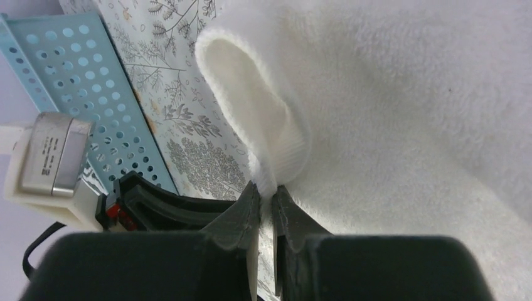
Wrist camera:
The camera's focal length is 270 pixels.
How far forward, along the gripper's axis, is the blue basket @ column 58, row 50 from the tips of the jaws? 17.3 centimeters
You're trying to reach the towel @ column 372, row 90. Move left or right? right
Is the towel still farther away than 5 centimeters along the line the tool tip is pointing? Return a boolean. false
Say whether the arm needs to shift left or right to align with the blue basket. left
